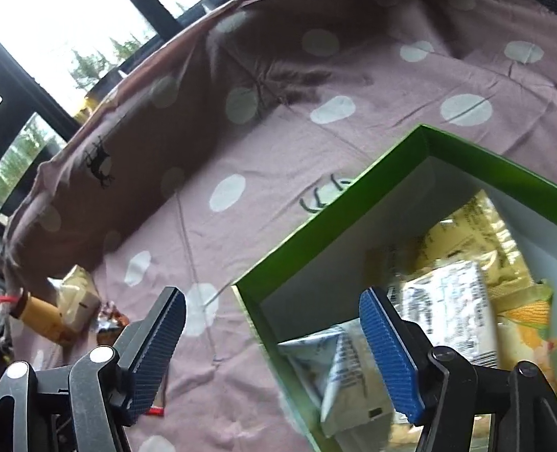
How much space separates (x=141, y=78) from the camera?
56.8 cm

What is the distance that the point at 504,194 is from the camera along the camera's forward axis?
0.618 ft

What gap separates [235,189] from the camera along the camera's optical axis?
451 mm

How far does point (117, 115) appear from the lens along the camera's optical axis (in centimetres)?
57.0

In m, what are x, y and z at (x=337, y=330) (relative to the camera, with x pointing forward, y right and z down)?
(0.189, 0.037, 0.066)

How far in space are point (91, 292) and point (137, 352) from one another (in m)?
0.511

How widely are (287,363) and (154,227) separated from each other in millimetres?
416

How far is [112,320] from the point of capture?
0.356 meters

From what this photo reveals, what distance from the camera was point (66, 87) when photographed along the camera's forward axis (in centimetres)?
100.7

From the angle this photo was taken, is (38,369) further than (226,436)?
Yes

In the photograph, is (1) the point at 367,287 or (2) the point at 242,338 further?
(2) the point at 242,338

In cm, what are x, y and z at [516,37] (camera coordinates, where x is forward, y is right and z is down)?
(32.3, 38.1, -29.2)

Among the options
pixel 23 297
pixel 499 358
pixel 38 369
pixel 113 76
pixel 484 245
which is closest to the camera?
pixel 499 358

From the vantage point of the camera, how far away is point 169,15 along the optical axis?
965mm

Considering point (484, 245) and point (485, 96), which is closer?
point (484, 245)

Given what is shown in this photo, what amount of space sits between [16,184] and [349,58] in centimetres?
147.2

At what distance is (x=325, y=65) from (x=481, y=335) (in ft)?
1.599

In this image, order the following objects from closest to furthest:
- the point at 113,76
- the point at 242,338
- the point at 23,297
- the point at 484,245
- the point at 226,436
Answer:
the point at 484,245, the point at 226,436, the point at 242,338, the point at 23,297, the point at 113,76

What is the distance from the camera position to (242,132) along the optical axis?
1.741 feet

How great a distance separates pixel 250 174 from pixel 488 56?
0.413 metres

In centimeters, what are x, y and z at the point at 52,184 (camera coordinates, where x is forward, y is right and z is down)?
(58.5, -51.8, -8.8)

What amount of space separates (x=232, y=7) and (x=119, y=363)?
2.145 feet

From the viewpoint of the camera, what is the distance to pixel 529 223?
0.582ft
